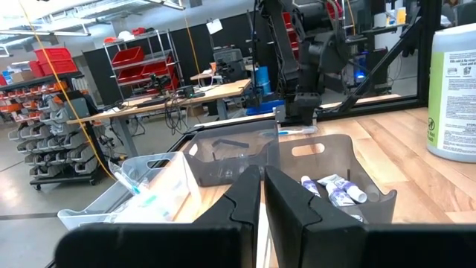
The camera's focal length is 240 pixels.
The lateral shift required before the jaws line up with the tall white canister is 33.0 centimetres right.
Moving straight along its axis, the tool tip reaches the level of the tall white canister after 28.4 centimetres.
